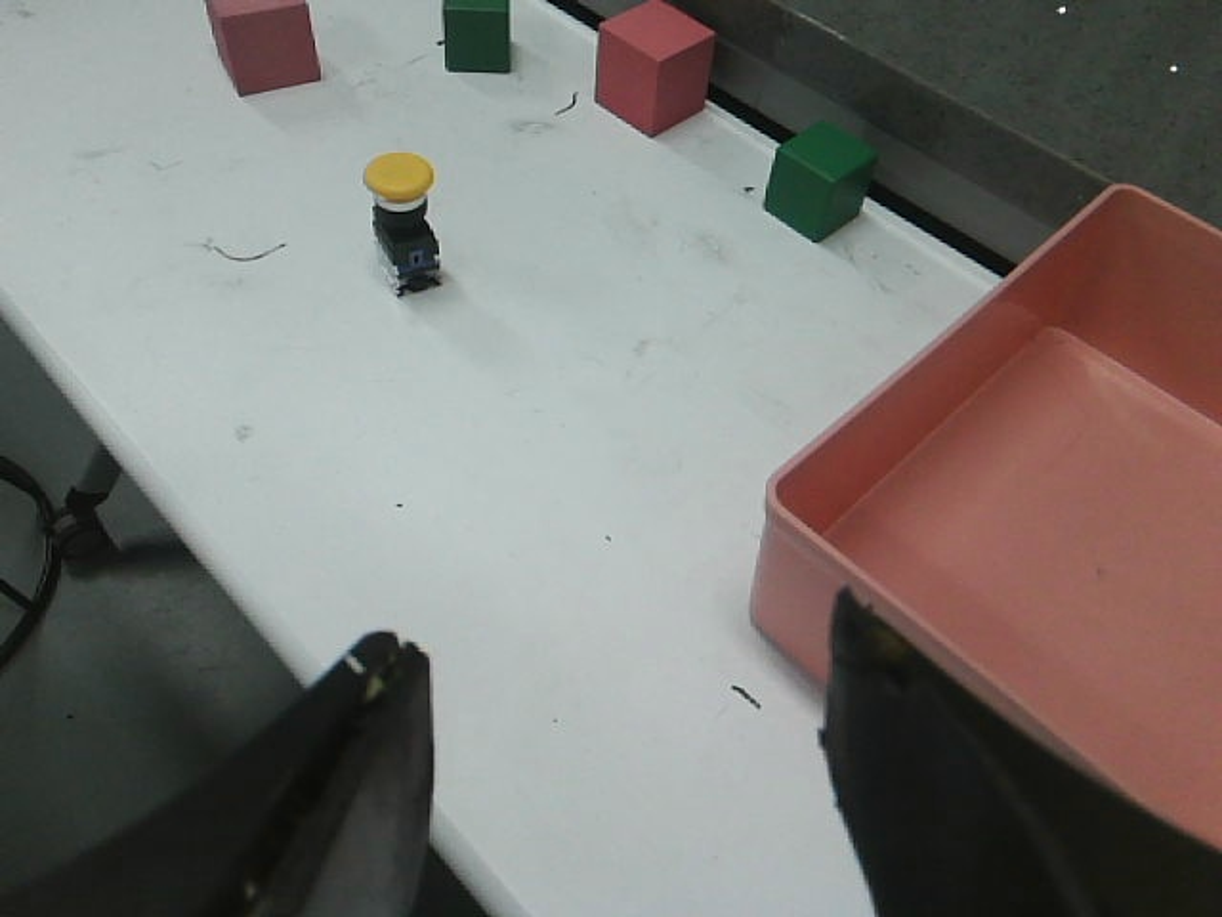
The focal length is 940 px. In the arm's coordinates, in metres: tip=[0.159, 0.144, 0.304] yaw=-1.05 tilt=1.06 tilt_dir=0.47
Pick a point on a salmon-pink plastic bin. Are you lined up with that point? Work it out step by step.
Salmon-pink plastic bin: pixel (1016, 497)
Spot straight below the gripper: below the picture
Gap right in the picture ~ 0.235 m
Gap up in the picture ~ 0.248 m
Picture right, in the arm's axes = (cos(yaw), sin(yaw)) = (cos(-1.05), sin(-1.05)) = (0.498, -0.867)
Picture up, in the arm's axes = (-sin(yaw), cos(yaw)) = (0.867, 0.498)
Move = gap right * picture right + gap up * picture up = 0.235 * (0.498, -0.867) + 0.248 * (0.867, 0.498) = (0.332, -0.080) m
New position = tip + move = (0.159, 0.144) + (0.332, -0.080) = (0.491, 0.064) m
Distance to move = sqrt(0.332**2 + (-0.080)**2) = 0.342 m
Lined up (within 0.02 m)? 0.342 >= 0.02, so no
